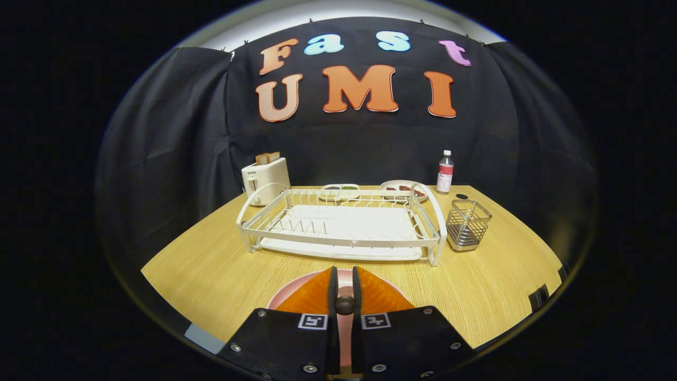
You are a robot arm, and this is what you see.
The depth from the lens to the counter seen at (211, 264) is 0.279 m.
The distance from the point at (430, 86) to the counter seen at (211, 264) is 1.109 m.
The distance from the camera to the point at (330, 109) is 0.712 m.
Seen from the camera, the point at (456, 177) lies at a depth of 0.751 m.
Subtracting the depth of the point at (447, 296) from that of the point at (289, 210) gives 0.321 m.
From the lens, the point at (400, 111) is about 0.669 m away.
